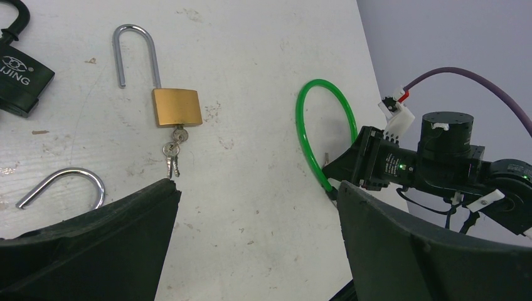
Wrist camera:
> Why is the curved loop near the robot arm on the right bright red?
The loop near the robot arm on the right is green, not red.
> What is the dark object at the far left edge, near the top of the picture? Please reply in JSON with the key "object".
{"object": "padlock"}
> how far sideways is the brass padlock @ <177, 106> from the tool tip
[millimeters]
Left 104 millimeters.
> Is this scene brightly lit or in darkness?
Brightly lit
